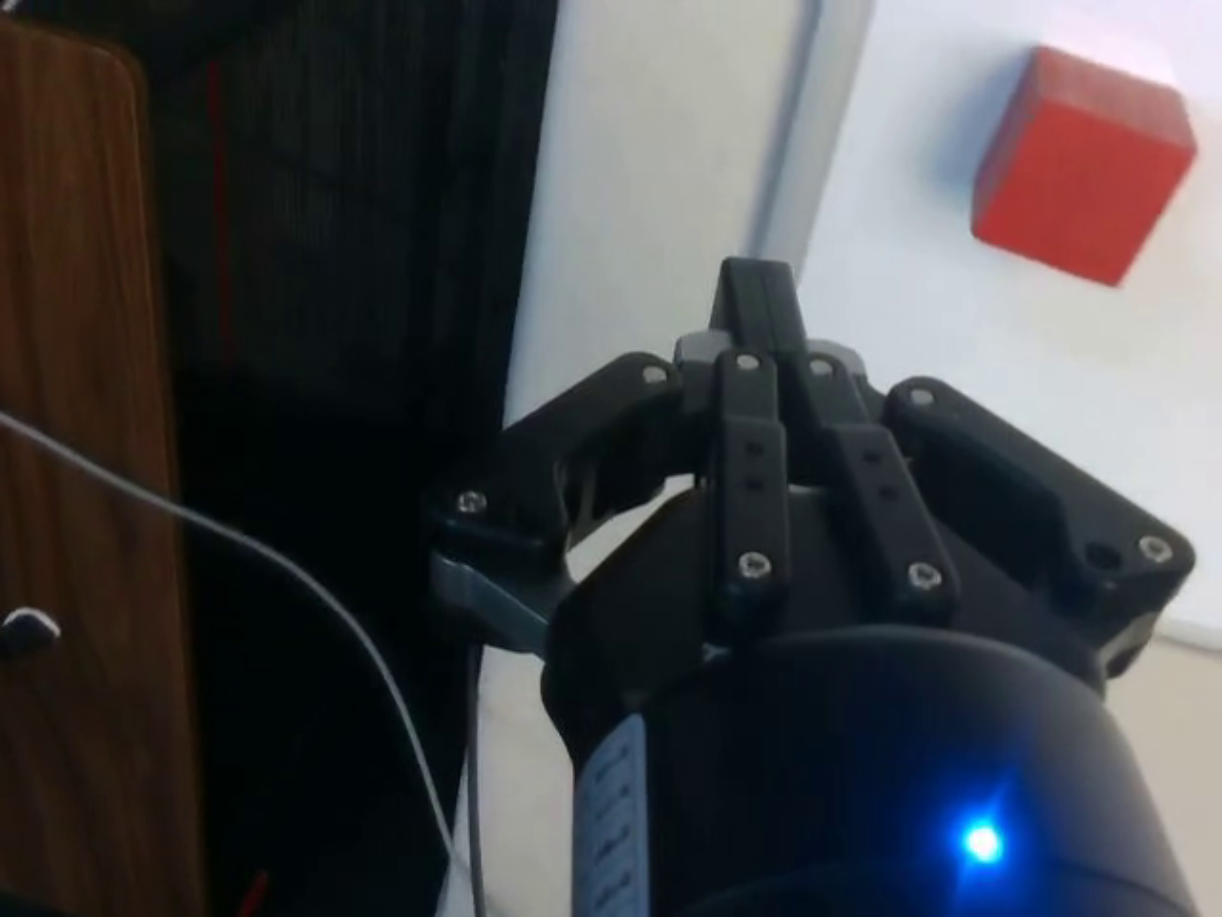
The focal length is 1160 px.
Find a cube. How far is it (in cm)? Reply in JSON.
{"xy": [1089, 161], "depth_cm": 34.7}
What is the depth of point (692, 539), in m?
0.150
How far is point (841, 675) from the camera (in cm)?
11.6
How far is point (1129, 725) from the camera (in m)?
0.581
